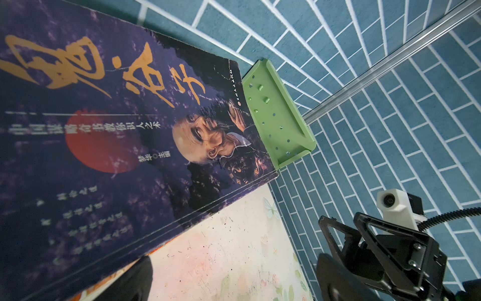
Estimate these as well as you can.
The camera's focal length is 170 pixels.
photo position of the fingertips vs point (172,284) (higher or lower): higher
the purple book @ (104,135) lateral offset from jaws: left 7.8 cm
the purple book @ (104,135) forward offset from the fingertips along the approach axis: 3.3 cm
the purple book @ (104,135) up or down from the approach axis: up
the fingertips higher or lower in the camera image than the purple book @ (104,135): lower
